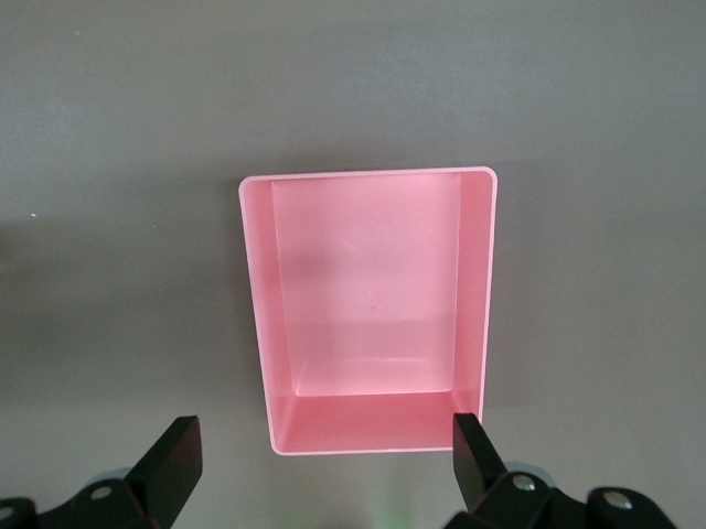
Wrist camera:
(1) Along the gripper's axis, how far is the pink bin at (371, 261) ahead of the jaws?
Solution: about 36.5 centimeters
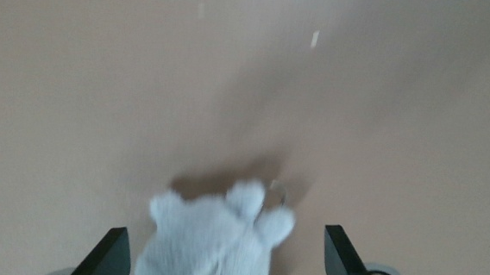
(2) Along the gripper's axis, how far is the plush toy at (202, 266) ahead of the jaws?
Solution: about 1.8 centimeters
